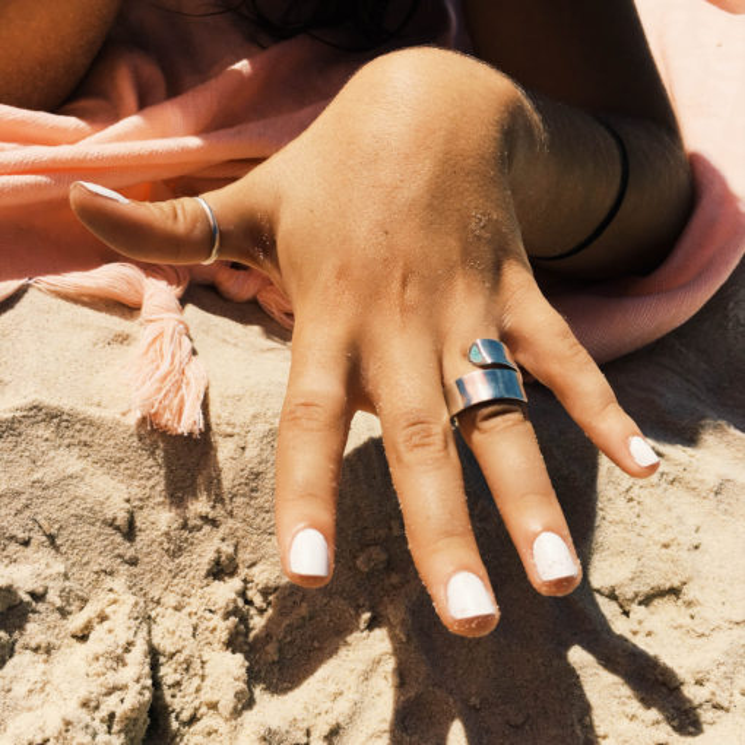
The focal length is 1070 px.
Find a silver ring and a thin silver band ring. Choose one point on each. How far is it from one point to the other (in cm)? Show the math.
Silver ring: at (485, 379), depth ≈ 29.0 cm
Thin silver band ring: at (214, 232), depth ≈ 31.3 cm
Offset in the image plane ≈ 8.8 cm
Depth offset = 31.3 − 29.0 = 2.3 cm
Total distance = √(offset in the image plane² + depth offset²) = √(8.8² + 2.3²) = 9.1 cm
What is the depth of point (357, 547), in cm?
32.9
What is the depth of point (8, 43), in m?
0.39
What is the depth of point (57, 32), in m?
0.39
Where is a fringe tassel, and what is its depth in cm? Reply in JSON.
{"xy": [158, 342], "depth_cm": 34.9}
